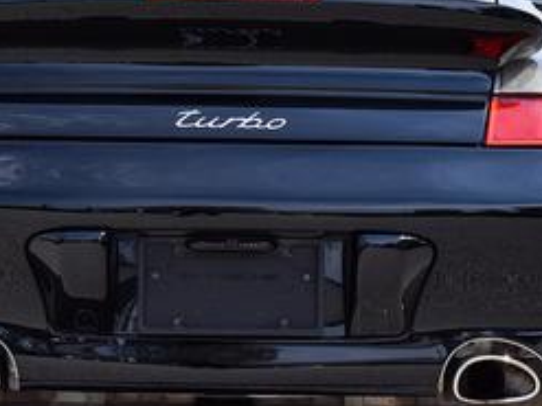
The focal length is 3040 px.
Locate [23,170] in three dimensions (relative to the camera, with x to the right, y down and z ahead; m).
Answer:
(-0.49, -0.06, 5.96)

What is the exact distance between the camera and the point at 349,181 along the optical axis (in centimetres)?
596

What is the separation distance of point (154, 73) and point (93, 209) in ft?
0.99

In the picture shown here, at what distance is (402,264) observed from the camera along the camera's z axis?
6.00 metres

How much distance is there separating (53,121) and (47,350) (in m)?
0.45

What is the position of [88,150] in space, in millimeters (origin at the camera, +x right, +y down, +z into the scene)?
(-358, -103, 5966)

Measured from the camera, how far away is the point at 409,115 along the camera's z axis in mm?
6012

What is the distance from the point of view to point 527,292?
6090mm

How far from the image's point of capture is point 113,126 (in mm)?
5970

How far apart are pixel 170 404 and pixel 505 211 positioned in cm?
79

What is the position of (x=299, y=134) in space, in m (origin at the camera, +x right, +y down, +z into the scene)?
(0.06, -0.13, 5.97)

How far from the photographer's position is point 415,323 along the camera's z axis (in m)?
6.04

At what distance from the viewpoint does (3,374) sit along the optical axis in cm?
606

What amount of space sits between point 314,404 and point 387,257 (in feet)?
1.16

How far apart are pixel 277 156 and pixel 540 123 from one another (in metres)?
0.54

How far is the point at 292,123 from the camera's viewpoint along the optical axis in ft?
19.6

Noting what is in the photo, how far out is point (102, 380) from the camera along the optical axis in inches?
237

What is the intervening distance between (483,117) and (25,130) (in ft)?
2.99
